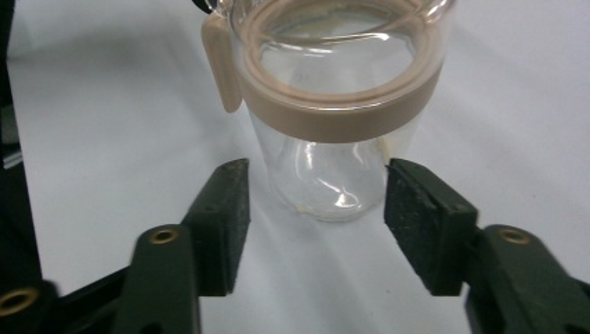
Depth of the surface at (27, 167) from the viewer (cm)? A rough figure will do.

22 centimeters

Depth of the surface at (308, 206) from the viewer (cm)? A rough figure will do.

17 centimeters

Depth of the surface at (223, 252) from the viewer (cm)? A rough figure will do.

7 centimeters

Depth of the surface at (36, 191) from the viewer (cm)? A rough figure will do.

20 centimeters

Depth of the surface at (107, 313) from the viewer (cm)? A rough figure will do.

6 centimeters

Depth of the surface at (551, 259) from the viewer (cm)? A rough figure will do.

6 centimeters

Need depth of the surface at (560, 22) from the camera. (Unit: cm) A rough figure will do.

23 centimeters

